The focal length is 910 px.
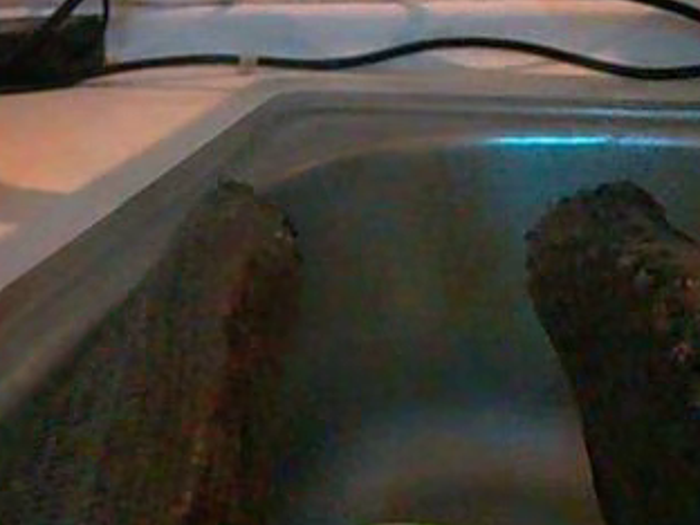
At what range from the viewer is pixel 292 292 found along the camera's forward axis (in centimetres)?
9.1

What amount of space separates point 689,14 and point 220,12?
26.4 cm

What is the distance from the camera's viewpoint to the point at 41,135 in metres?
0.446

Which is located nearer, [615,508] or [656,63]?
[615,508]

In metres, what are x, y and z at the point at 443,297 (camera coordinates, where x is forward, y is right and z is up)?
(0.421, 0.042, -0.016)

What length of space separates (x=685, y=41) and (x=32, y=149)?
329 millimetres

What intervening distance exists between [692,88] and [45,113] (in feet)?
1.107

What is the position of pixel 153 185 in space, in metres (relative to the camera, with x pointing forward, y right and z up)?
(0.378, -0.084, 0.033)

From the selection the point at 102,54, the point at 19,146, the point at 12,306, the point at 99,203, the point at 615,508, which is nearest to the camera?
the point at 615,508

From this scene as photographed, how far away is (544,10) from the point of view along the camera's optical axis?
1.510 ft

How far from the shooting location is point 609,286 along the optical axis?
0.083m

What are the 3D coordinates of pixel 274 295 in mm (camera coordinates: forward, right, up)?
(85, -7, -3)

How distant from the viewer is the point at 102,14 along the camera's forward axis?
0.531 m

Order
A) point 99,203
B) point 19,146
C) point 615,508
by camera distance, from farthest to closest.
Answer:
1. point 19,146
2. point 99,203
3. point 615,508

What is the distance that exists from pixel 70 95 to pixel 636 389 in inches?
18.91

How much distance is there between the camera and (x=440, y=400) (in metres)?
0.433

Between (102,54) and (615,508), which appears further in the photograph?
(102,54)

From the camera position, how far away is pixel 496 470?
433mm

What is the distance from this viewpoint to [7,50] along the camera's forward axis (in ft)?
1.701

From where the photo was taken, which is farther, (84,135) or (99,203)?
(84,135)

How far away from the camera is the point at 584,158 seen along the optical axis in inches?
15.72

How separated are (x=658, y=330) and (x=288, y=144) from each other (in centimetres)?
34.6

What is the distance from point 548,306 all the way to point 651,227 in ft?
0.052
